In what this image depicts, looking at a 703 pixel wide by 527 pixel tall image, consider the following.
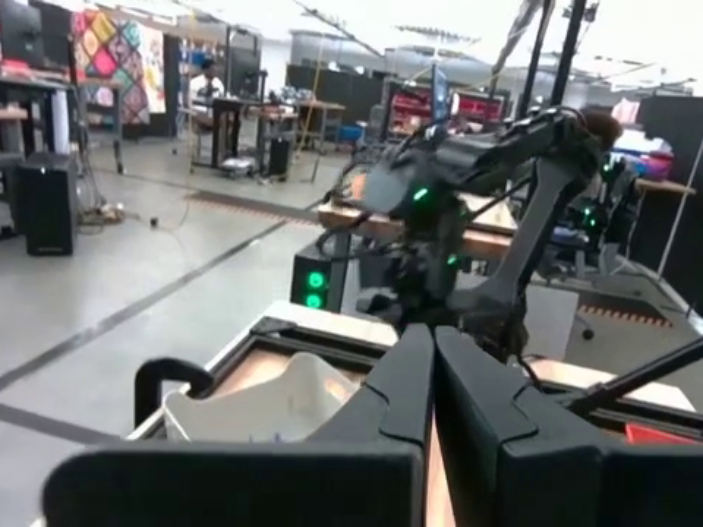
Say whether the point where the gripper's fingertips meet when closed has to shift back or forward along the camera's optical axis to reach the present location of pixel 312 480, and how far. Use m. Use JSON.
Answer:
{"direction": "back", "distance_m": 0.073}

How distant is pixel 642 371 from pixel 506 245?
1044 mm

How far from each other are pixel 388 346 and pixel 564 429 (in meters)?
0.743

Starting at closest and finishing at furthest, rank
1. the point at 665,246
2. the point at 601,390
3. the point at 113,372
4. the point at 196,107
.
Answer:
the point at 601,390 < the point at 113,372 < the point at 665,246 < the point at 196,107

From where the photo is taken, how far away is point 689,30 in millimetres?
3823

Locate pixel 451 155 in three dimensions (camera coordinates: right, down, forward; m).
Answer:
(0.109, -0.117, 0.507)

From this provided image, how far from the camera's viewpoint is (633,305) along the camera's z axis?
140.31 inches

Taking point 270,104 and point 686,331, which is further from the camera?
point 270,104

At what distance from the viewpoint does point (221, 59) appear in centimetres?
534.4

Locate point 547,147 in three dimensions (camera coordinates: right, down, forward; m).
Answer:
(0.256, -0.152, 0.599)

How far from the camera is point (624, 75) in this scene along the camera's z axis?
13.870 ft

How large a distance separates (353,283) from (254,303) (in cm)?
136.7

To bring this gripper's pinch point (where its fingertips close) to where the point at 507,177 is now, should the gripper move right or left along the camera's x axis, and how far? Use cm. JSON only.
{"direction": "right", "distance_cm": 15.8}

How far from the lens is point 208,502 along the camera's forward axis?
3.6 centimetres

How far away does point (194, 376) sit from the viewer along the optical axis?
621mm

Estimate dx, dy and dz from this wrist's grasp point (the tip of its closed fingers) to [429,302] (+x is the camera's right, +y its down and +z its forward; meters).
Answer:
(0.065, 0.022, 0.395)

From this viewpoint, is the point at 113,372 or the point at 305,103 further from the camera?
the point at 305,103

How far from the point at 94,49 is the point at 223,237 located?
264.0 cm

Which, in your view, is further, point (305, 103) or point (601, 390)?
point (305, 103)

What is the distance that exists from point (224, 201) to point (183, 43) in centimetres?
190.5

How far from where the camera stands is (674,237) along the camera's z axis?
381.0cm

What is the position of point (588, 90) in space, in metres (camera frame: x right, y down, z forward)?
(2.314, -1.701, 4.441)

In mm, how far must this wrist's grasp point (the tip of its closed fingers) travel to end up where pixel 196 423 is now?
483

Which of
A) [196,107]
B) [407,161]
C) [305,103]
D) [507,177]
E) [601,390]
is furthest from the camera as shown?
[196,107]

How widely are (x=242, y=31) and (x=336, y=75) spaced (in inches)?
41.47

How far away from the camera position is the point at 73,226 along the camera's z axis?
3.351 meters

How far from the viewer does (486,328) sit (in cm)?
63.9
